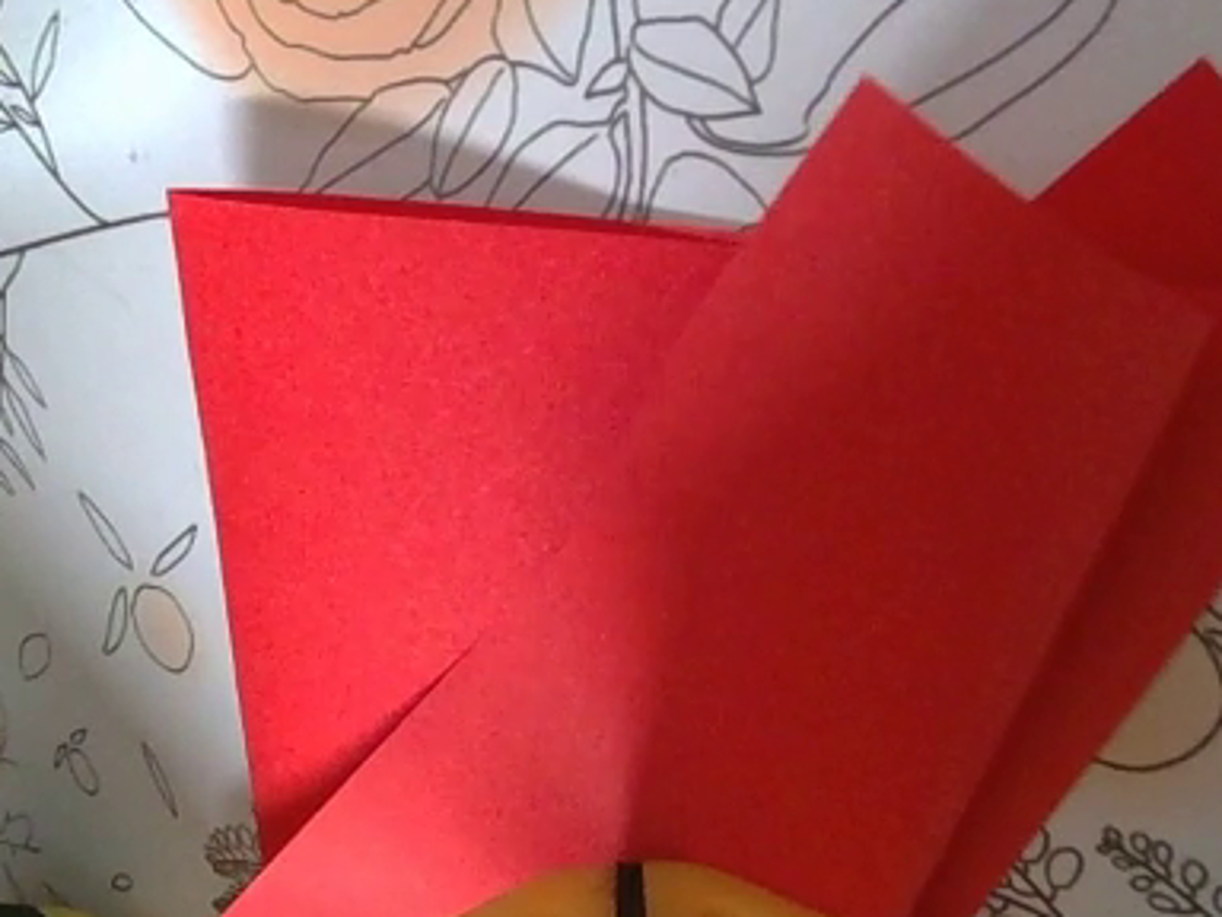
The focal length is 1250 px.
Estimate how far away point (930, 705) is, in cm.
7.4
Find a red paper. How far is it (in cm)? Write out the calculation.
Position in the image: (771, 660)
Edge pixels: (541, 569), (928, 869)
Size in pixels = sqrt((928 - 541)^2 + (869 - 569)^2) = 490 px
Actual size ≈ 3.2 cm
Depth = focal length * actual size / size in pixels = 1250 * 3.2 / 490 = 8.2 cm
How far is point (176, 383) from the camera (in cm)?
11.1
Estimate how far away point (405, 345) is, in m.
0.091
